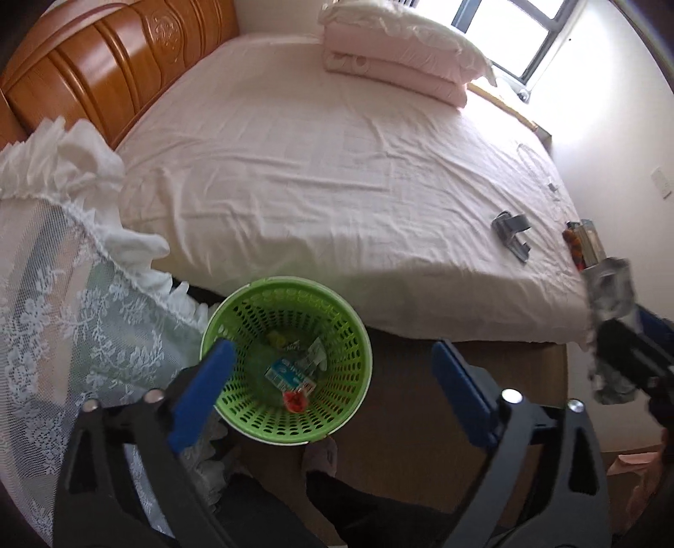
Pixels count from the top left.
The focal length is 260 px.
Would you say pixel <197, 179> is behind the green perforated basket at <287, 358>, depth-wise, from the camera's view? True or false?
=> False
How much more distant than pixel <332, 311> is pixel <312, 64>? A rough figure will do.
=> Estimated 14 in.
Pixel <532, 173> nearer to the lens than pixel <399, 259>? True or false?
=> False
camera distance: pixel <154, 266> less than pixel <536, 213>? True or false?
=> True
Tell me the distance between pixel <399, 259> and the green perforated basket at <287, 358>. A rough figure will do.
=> Close to 13 in.
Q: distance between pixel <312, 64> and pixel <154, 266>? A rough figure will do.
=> About 38 in, straight-line.
